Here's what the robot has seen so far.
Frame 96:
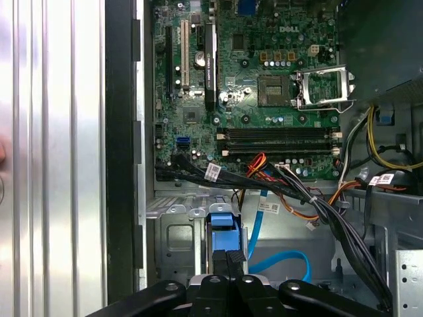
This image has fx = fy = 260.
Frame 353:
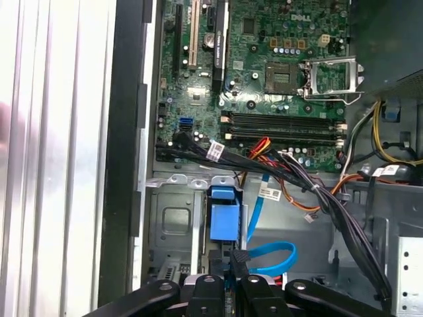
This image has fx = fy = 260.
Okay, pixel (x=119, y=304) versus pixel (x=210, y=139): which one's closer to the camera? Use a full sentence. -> Out of pixel (x=119, y=304) and pixel (x=210, y=139), closest to the camera is pixel (x=119, y=304).
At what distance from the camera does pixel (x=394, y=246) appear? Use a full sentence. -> The camera is separated from pixel (x=394, y=246) by 20.1 cm.
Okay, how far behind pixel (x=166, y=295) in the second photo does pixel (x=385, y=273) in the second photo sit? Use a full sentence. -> With pixel (x=166, y=295) in the second photo set to zero depth, pixel (x=385, y=273) in the second photo sits at 12.9 cm.
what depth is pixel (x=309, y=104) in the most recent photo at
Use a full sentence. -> The distance between the lens and pixel (x=309, y=104) in the most recent photo is 34.4 cm.
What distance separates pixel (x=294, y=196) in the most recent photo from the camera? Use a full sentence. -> Along the camera's viewing axis, pixel (x=294, y=196) in the most recent photo is 35.2 cm out.
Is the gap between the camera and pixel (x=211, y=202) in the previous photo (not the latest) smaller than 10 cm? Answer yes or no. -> No.
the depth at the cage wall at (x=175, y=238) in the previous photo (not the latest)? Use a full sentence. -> Along the camera's viewing axis, the cage wall at (x=175, y=238) in the previous photo (not the latest) is 35.6 cm out.
